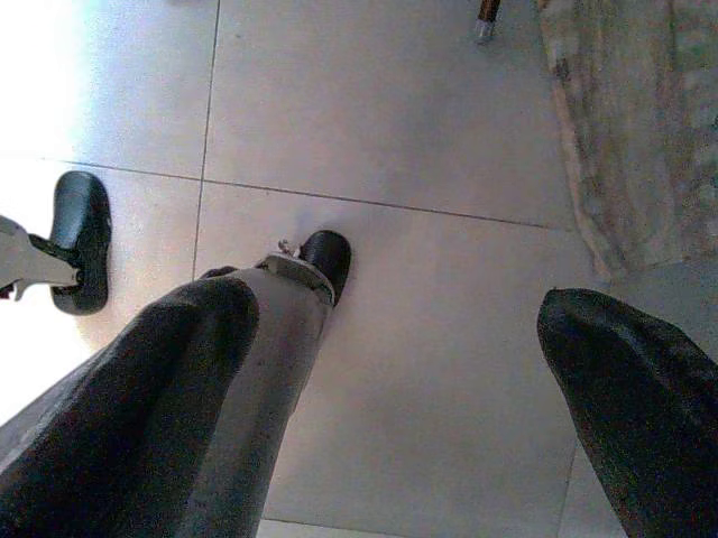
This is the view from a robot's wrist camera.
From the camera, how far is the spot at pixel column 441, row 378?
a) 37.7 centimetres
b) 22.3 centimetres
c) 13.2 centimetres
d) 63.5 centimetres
d
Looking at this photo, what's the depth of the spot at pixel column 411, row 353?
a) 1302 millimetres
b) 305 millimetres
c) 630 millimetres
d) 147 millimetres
c
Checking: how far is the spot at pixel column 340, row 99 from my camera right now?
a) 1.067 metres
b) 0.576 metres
b
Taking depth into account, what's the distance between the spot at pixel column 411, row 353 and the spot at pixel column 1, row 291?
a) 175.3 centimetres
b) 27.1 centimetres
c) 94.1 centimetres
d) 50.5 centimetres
d
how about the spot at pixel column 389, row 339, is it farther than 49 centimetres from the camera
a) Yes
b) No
a
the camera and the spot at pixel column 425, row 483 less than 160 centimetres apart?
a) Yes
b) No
a
